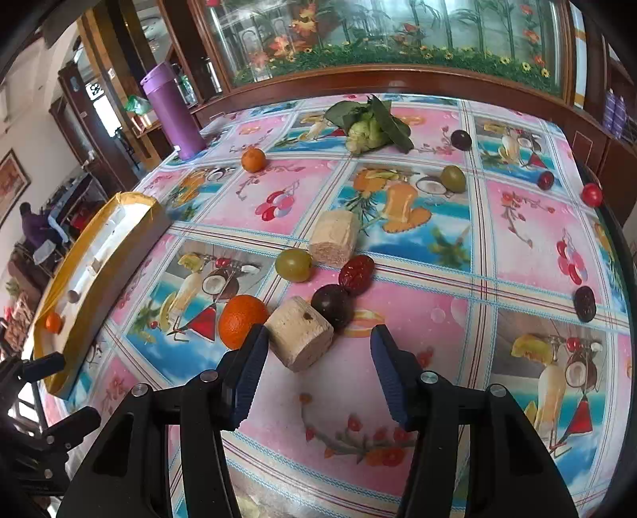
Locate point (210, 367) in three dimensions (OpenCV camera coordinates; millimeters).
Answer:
(-73, 69, 147)

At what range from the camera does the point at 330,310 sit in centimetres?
13.4

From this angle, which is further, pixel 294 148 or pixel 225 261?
pixel 294 148

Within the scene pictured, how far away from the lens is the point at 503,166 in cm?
20.6

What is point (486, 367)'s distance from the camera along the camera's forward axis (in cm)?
10.7

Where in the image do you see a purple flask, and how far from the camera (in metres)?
[173,113], 0.342 metres

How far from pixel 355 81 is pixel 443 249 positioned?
1075 mm

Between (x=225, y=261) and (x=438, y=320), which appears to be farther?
(x=225, y=261)

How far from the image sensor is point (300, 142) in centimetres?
31.6

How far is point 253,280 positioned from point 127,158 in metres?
4.257

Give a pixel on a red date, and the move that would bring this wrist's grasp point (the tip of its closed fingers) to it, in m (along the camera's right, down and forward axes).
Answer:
(356, 270), offset (0.024, -0.034, 0.021)

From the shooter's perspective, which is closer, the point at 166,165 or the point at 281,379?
the point at 281,379

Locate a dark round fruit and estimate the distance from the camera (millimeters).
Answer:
[333,303], 134 millimeters

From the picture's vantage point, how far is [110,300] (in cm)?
20.2

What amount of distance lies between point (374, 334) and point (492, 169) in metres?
0.238

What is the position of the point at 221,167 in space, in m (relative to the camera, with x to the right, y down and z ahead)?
(-0.144, -0.149, 0.331)

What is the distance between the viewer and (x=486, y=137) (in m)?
0.232

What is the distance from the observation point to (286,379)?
0.134m

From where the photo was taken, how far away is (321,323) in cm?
12.0

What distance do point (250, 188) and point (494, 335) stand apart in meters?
0.274

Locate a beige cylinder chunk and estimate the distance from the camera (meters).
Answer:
(301, 332), 0.113 meters

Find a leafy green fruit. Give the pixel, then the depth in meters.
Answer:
[368,127], 0.237 meters
